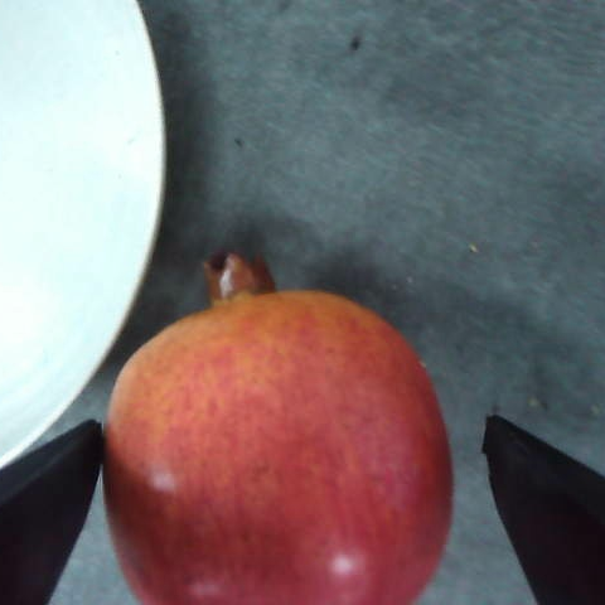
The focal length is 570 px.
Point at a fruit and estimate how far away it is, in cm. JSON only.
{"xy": [277, 473], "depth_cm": 9.6}
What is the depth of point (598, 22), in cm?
15.5
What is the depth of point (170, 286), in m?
0.17
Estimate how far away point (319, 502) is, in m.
0.10
